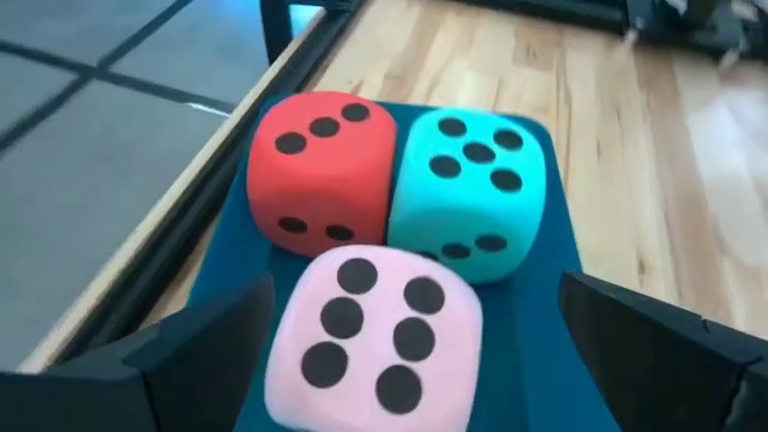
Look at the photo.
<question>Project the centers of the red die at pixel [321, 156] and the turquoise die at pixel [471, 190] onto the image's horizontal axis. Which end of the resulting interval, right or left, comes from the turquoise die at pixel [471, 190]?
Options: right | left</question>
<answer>right</answer>
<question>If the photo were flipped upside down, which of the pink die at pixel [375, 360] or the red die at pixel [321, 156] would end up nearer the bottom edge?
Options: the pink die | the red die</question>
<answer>the red die</answer>
